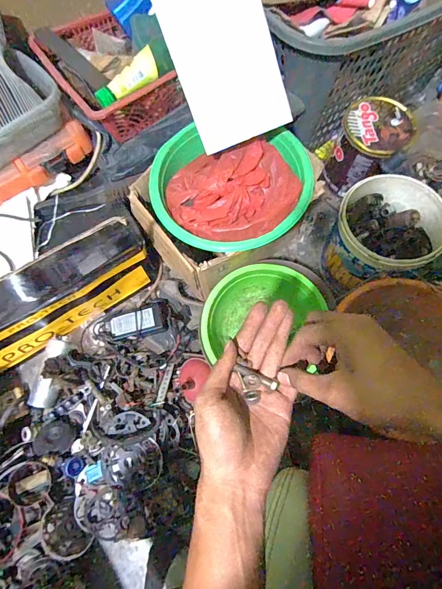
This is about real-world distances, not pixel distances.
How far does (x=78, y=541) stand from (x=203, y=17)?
2.766 feet

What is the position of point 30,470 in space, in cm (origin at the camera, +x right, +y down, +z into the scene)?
(-33.7, 31.3, 62.9)

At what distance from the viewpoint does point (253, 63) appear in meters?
0.552

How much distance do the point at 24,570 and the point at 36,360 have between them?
0.351 m

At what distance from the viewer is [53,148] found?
607 millimetres

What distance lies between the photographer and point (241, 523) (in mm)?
283

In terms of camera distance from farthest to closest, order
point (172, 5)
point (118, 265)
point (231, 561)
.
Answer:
point (118, 265)
point (172, 5)
point (231, 561)

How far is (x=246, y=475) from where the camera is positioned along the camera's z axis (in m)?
0.293

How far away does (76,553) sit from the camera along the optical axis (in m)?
0.573

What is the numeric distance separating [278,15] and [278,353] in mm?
532

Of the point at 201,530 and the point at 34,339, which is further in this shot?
the point at 34,339

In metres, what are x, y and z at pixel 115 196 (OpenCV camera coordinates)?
(-0.194, -0.179, 0.649)

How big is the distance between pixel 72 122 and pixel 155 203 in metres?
0.204

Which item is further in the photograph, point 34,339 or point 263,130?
point 34,339

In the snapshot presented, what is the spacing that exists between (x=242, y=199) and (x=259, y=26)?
0.250 meters

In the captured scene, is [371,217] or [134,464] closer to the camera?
[134,464]

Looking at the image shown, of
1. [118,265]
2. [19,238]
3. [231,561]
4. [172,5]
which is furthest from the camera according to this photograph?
[118,265]

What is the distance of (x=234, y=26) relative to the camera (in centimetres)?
53.1

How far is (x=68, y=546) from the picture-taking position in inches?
22.44

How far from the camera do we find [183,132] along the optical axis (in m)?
0.624

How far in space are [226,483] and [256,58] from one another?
0.583m

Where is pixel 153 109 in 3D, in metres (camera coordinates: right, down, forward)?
(-0.116, -0.317, 0.608)

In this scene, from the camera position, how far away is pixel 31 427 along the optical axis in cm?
65.4
